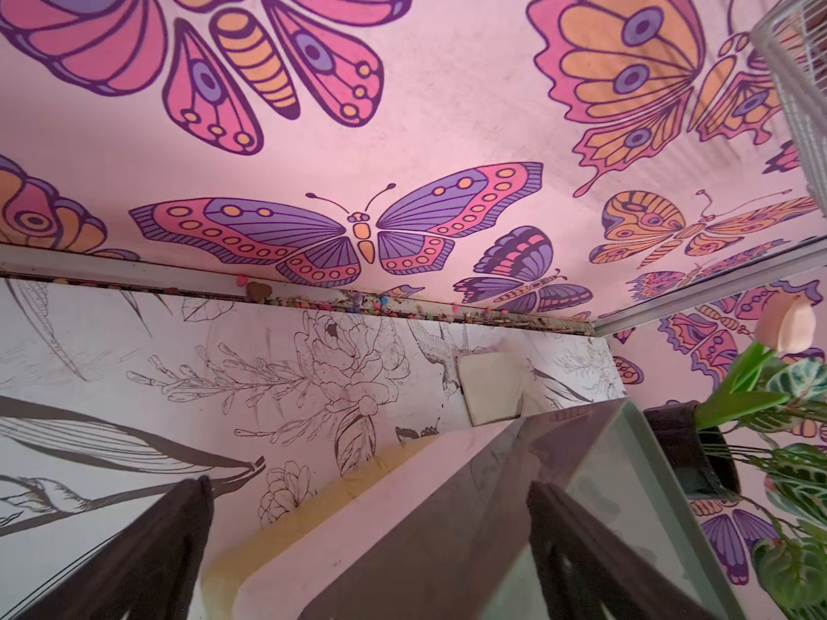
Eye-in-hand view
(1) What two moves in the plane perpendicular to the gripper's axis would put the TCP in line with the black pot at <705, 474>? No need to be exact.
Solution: Right 33 cm / down 21 cm.
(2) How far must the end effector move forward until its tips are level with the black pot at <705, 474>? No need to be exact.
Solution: Around 17 cm.
